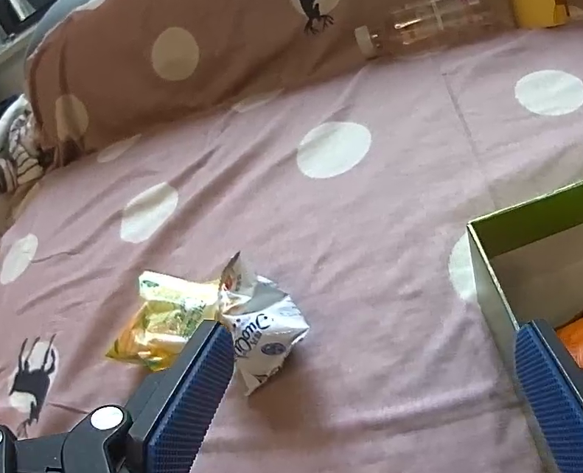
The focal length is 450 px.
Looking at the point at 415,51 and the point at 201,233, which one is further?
the point at 415,51

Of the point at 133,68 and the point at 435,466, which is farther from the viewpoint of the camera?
the point at 133,68

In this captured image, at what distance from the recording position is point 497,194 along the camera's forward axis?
0.308m

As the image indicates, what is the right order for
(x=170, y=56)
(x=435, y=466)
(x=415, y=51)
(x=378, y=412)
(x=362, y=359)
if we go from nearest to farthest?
(x=435, y=466) → (x=378, y=412) → (x=362, y=359) → (x=415, y=51) → (x=170, y=56)

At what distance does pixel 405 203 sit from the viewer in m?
0.339

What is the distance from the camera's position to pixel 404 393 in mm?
248

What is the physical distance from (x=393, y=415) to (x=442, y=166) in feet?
0.660

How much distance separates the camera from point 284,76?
55.8 cm

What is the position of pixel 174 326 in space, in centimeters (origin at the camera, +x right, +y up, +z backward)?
(-8.6, -6.5, -31.7)

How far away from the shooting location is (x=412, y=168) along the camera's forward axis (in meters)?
0.360

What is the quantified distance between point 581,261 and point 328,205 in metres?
0.200

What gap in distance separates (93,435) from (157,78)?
581mm

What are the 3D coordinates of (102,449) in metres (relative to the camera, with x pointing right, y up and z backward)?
(-0.036, -0.039, -0.072)

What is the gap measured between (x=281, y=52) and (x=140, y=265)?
12.77 inches

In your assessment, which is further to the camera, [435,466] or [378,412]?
[378,412]

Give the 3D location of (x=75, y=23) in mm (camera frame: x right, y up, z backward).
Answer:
(-323, 291, -548)

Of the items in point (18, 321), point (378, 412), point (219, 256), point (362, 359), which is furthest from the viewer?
point (18, 321)

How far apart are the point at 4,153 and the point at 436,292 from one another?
67.0cm

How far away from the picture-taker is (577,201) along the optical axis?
21.0 cm

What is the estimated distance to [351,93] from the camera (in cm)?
45.8

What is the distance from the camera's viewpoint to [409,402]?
24.3 centimetres

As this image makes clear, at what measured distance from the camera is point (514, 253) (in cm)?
23.4

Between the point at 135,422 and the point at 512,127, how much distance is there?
365 mm
